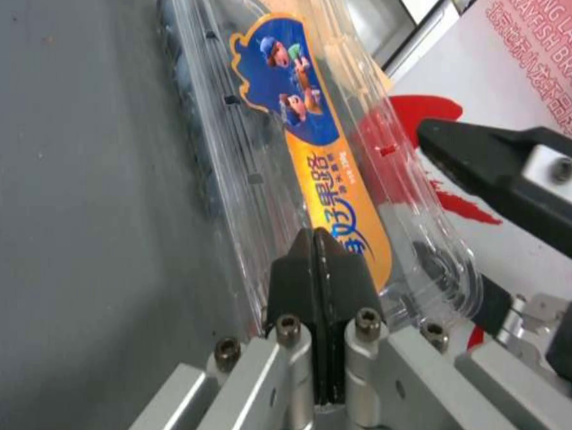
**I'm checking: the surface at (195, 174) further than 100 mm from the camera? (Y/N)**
Y.

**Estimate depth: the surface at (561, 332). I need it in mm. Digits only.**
145

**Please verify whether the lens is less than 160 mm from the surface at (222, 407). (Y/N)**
Y.

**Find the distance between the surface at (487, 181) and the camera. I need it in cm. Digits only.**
9.7

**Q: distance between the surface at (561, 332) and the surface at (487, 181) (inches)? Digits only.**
3.8

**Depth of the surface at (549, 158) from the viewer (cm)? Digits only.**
8.9

